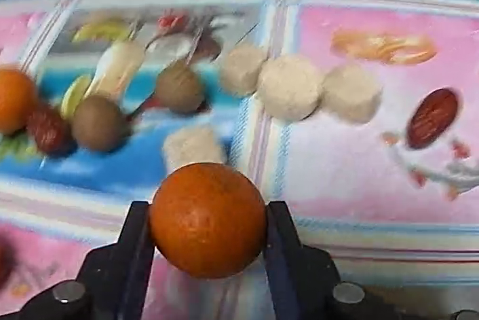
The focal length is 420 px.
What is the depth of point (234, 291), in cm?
13.2
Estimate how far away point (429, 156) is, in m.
0.153
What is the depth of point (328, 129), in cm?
17.1
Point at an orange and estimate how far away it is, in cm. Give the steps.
Location: (208, 215)
Edge pixels: (149, 220), (265, 220)
Size in the image = 265 − 149 = 116 px
Actual size ≈ 3.1 cm
Distance = focal length × actual size ÷ size in the image = 420 × 3.1 ÷ 116 = 11.2 cm
